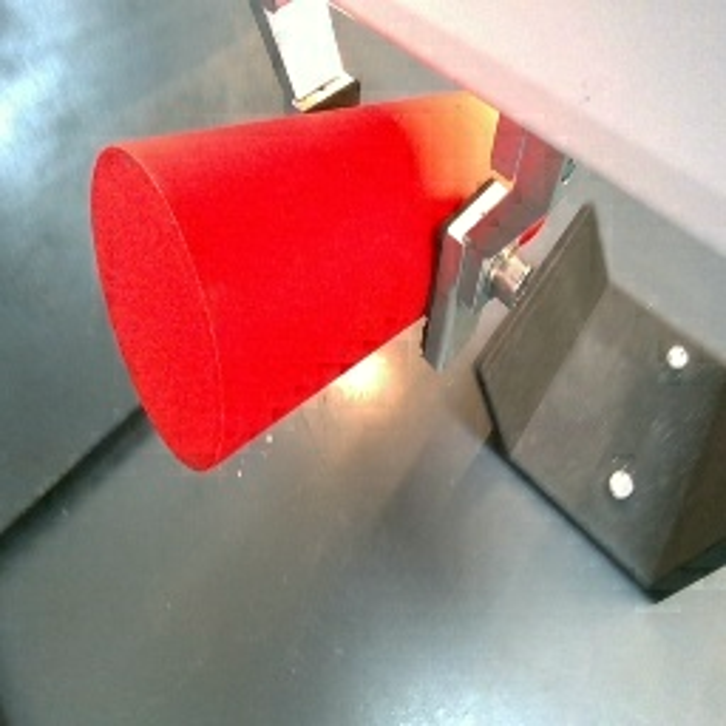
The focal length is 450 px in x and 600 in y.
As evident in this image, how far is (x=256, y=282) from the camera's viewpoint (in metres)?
0.094

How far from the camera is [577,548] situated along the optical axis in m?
0.203

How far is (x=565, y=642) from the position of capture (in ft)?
0.610

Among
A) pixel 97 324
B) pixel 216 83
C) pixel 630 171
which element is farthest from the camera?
pixel 216 83

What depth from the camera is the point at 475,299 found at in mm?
122

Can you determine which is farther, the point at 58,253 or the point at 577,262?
the point at 577,262

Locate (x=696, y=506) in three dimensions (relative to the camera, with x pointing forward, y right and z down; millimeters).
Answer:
(191, 149, 46)

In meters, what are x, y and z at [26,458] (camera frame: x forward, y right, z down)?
(0.195, -0.145, 0.031)

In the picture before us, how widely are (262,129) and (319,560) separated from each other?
14.0 centimetres

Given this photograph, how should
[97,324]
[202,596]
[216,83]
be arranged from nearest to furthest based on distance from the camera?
1. [202,596]
2. [97,324]
3. [216,83]

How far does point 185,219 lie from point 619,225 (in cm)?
30.7

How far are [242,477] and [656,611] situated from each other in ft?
0.629

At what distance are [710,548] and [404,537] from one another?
0.381 ft

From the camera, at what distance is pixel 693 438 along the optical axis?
22.2cm

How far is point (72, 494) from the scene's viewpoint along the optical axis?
207mm

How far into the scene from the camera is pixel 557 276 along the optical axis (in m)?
0.233

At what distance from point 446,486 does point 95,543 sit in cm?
16.3

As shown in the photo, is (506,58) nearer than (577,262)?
Yes

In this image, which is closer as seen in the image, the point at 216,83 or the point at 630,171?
the point at 630,171

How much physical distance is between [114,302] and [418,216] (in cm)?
8.4

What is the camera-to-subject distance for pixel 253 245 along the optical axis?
94 millimetres

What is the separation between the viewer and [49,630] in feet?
0.596

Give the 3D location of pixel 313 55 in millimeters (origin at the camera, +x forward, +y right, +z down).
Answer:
(152, -14, -80)
